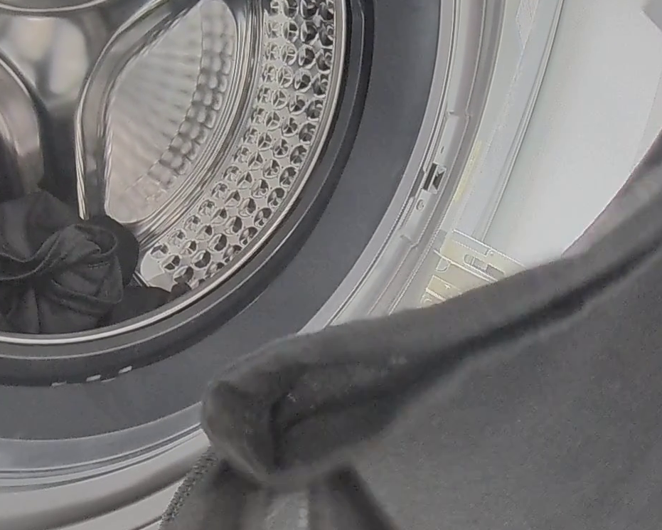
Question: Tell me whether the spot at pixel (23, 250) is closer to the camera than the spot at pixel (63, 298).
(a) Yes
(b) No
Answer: a

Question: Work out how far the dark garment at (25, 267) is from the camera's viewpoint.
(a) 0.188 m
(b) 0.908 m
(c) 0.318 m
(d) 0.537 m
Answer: a

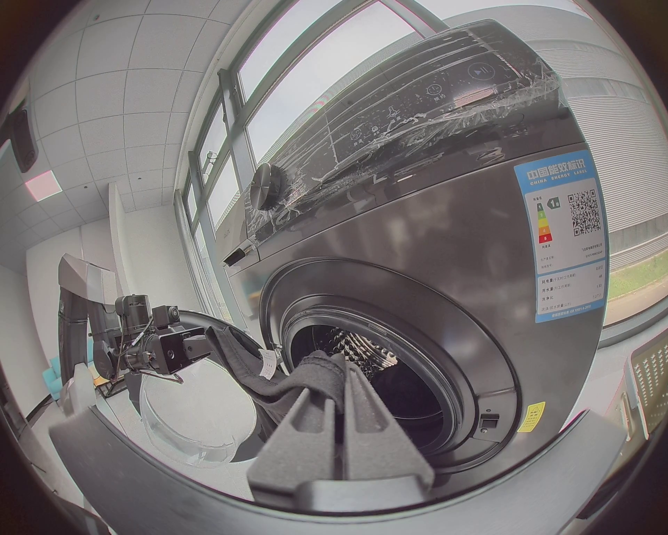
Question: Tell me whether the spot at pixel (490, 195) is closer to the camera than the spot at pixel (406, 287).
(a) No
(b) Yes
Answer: b

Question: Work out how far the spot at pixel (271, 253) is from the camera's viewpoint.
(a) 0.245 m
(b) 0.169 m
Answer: a

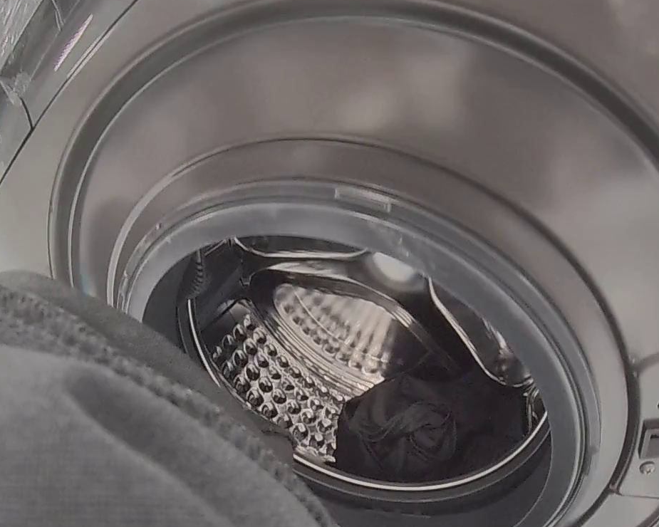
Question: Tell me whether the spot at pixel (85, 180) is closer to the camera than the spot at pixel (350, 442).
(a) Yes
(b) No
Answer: a

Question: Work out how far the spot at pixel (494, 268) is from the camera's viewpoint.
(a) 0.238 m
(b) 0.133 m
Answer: b

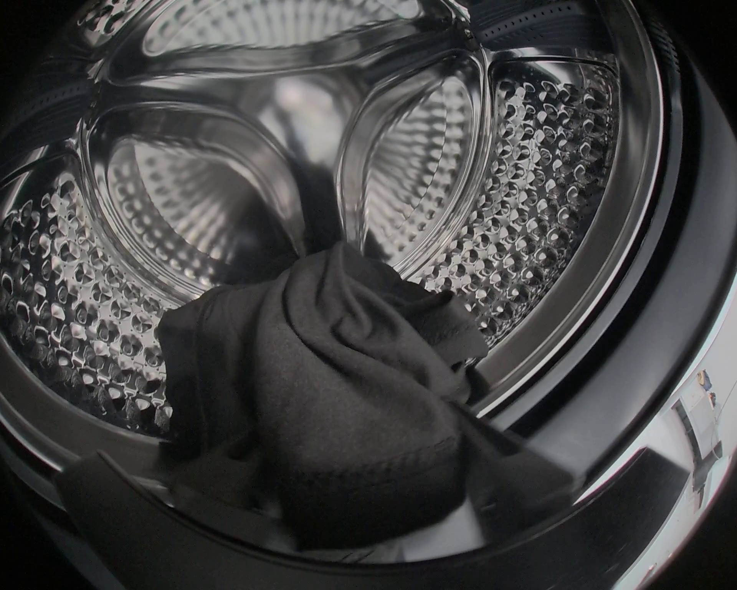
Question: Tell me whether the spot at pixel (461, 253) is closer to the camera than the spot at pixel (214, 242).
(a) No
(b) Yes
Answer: a

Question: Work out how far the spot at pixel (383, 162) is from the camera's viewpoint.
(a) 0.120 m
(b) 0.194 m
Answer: b

